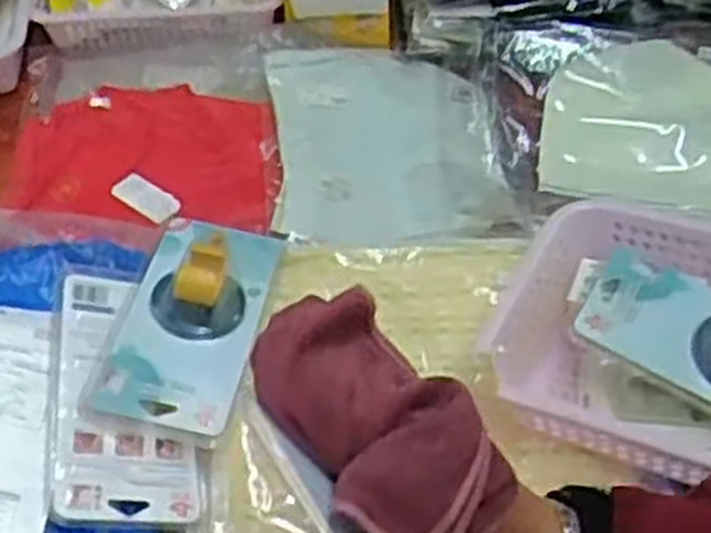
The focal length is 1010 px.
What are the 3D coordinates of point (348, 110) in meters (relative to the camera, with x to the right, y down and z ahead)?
(-0.008, -0.174, 1.119)

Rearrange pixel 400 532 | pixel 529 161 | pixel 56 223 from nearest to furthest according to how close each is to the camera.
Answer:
pixel 400 532, pixel 56 223, pixel 529 161

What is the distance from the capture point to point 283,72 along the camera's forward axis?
1138 mm

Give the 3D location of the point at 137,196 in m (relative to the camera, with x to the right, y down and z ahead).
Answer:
(-0.228, -0.073, 1.057)

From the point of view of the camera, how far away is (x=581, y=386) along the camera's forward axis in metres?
0.792

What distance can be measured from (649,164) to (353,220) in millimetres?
304

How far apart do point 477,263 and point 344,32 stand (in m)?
0.406

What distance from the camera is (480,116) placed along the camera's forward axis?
106.4cm

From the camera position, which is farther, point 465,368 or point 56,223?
point 56,223

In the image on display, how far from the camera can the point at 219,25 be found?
46.23 inches

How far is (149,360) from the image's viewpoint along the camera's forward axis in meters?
0.775

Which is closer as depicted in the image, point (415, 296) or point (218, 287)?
point (218, 287)

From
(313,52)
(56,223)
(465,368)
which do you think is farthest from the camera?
(313,52)

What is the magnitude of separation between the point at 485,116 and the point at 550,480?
0.452 m

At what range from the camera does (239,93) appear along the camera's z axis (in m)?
1.133

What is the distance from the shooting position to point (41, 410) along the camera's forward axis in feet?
2.468

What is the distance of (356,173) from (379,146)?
1.99 inches

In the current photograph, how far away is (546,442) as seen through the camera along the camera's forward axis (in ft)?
2.453

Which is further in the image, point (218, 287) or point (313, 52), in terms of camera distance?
point (313, 52)

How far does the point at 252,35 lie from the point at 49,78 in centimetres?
25.0

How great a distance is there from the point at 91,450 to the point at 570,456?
34.7cm

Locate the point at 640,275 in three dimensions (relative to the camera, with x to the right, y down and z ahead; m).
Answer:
(0.221, 0.007, 0.779)

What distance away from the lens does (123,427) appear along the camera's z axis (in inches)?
29.13
